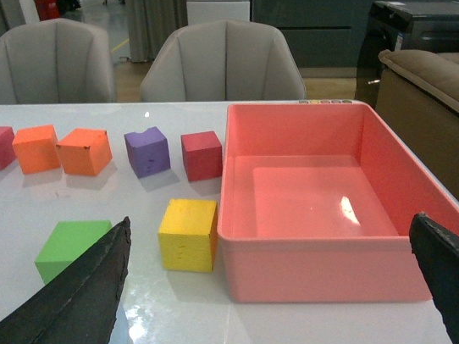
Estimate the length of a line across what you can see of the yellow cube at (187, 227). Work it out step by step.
Physical size ≈ 8.5 cm
Endpoints: (187, 199), (187, 270)
Size in pixels = 270 - 199 = 71 px
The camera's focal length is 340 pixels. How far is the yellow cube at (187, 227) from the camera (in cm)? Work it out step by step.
Depth = focal length · physical size / size in pixels = 340 · 8.5 / 71 = 40.7 cm
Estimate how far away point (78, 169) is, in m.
0.583
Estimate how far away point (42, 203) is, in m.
0.527
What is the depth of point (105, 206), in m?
0.522
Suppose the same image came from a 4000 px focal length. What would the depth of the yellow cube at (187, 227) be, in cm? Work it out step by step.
Depth = focal length · physical size / size in pixels = 4000 · 8.5 / 71 = 478.9 cm
